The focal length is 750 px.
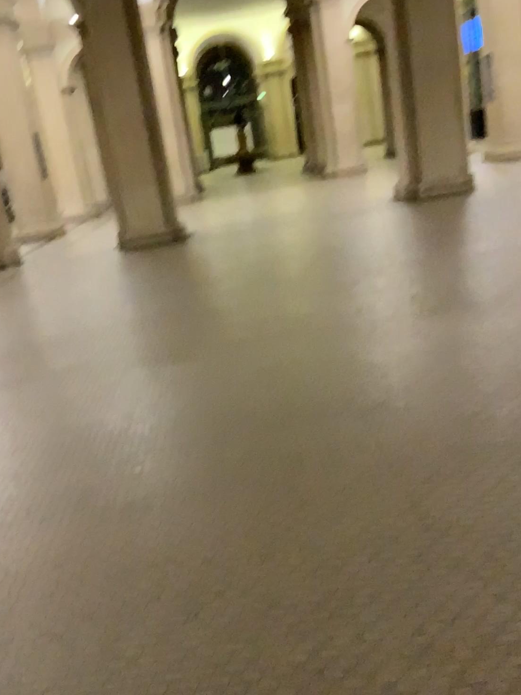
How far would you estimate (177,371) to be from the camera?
4658 millimetres

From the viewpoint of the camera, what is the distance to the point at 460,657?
73.1 inches

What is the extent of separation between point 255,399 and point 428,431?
1.04 metres

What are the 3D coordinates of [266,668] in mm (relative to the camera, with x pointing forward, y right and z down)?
(1919, 14, 814)

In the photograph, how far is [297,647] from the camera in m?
1.98

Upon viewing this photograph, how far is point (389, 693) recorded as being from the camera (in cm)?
178

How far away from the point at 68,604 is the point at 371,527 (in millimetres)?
1005

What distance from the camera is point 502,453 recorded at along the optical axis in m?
2.91

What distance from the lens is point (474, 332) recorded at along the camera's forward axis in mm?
4483

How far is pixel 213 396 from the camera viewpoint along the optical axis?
4109 mm

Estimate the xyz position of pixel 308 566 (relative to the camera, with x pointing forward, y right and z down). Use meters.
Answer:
(2.34, 0.15, 0.68)

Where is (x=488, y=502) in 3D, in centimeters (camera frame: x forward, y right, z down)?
(256, 76, 52)

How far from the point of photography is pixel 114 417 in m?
4.03

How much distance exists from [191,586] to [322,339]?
106 inches

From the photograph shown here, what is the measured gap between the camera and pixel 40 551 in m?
2.70

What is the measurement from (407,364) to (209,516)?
5.79 feet
